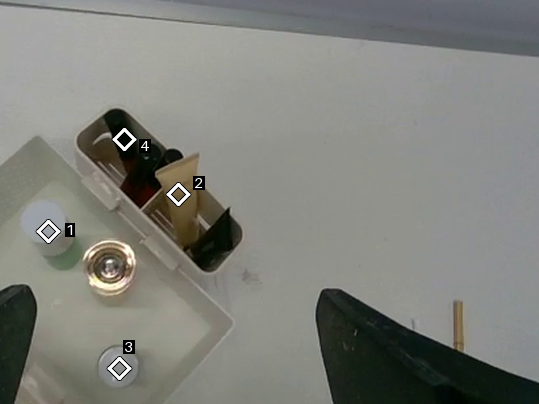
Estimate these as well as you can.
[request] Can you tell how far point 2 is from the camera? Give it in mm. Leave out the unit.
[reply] 328
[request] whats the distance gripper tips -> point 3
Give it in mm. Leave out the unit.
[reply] 203
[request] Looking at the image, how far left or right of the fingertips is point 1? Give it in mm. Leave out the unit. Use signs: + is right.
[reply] -91
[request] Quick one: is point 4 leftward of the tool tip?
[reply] yes
